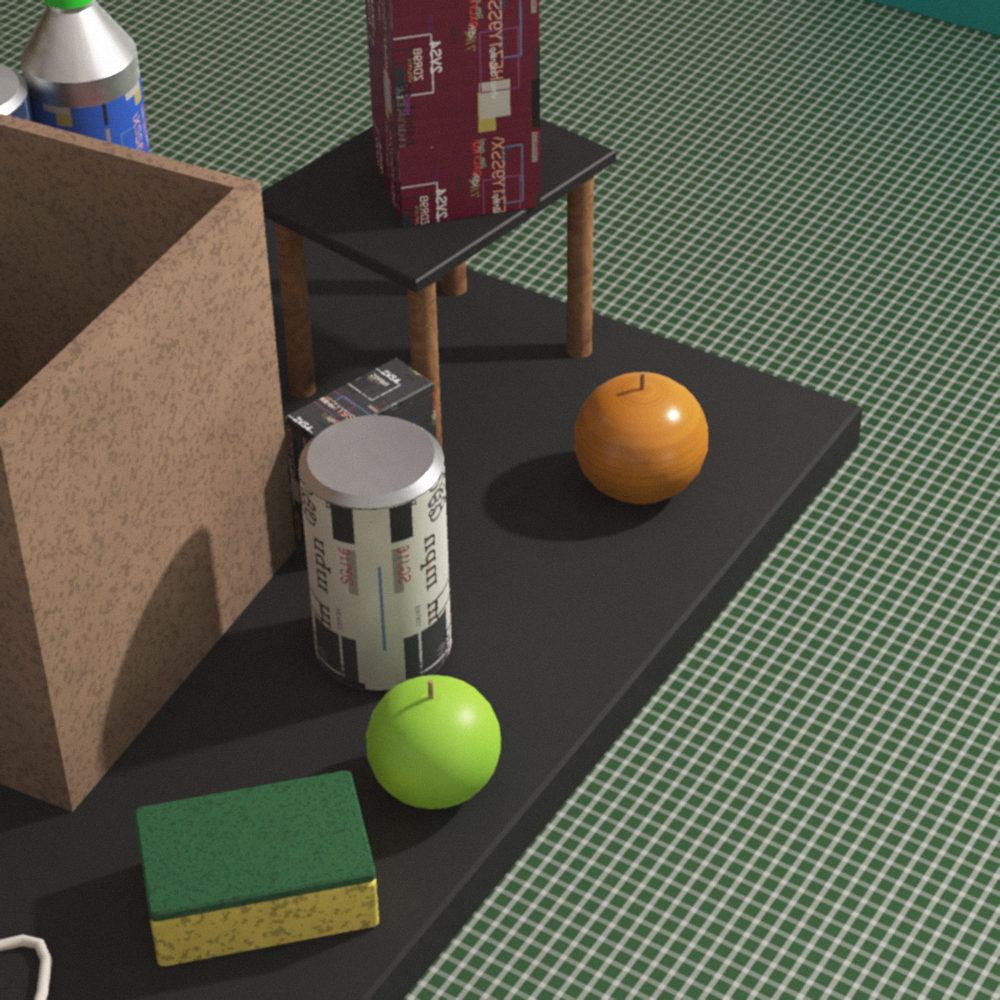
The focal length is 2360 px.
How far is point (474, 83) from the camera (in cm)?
115.6
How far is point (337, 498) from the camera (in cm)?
105.1
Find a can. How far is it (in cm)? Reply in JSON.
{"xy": [376, 551], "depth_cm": 106.5}
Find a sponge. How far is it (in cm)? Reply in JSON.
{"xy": [256, 867], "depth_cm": 99.7}
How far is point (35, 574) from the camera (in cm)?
98.5
